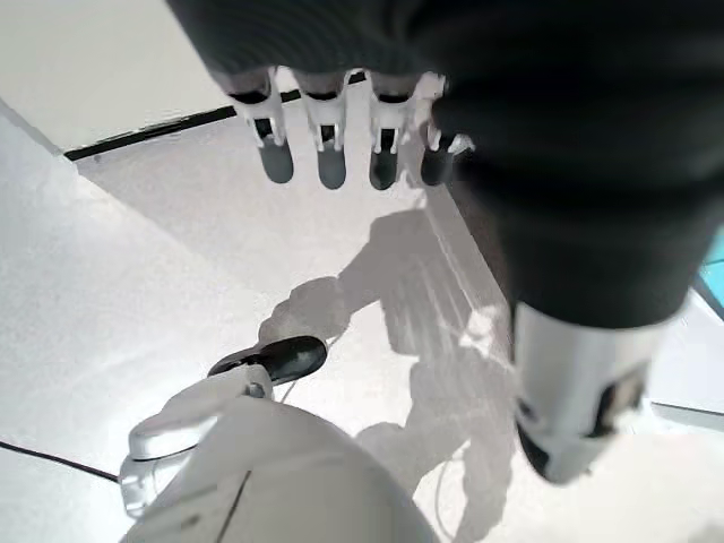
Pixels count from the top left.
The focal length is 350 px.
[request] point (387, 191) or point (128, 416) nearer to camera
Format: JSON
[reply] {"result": "point (128, 416)"}
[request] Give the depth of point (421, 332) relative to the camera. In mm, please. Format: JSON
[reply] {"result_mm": 643}
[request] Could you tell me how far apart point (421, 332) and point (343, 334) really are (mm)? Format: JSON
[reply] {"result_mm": 145}
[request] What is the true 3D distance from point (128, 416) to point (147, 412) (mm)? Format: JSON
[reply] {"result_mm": 31}
